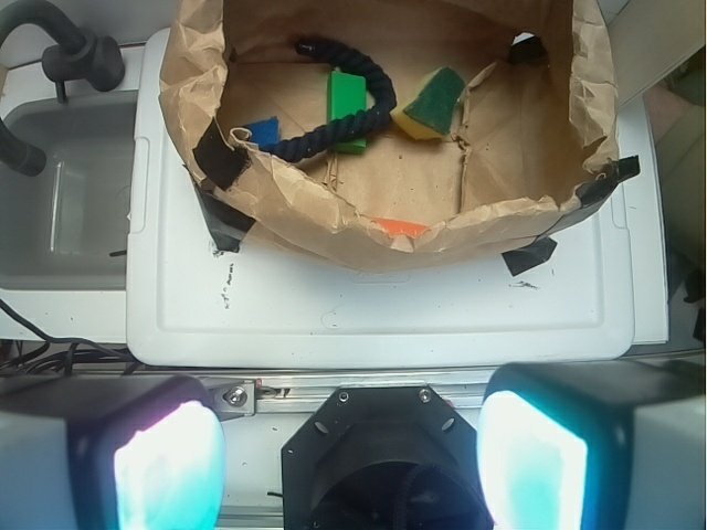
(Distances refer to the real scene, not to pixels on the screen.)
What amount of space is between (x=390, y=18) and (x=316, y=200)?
208 millimetres

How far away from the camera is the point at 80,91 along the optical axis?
12.80 inches

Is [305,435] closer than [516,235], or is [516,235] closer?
[516,235]

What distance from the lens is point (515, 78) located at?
29.0 centimetres

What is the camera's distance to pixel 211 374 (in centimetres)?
28.8

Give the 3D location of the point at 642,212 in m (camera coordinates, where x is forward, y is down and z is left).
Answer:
(0.288, -0.049, -0.258)

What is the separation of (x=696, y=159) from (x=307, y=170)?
34.7 cm

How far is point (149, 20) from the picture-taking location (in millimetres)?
298

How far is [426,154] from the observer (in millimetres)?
298

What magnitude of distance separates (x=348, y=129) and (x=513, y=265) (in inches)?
6.46

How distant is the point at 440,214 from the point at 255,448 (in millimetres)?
237

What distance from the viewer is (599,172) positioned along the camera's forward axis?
0.576 feet

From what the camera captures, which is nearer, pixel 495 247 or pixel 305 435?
pixel 495 247

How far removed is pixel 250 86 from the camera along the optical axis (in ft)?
0.986

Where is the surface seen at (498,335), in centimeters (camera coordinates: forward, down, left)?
(28.2, 5.1, -12.7)

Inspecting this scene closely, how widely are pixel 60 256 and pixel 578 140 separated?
0.453 meters

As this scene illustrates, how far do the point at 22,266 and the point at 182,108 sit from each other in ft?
0.926

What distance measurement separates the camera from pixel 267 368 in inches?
11.27

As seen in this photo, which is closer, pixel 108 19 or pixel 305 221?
pixel 305 221

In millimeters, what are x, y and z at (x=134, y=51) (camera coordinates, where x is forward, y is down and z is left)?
(322, -205, 189)

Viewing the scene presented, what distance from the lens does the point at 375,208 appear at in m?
0.294
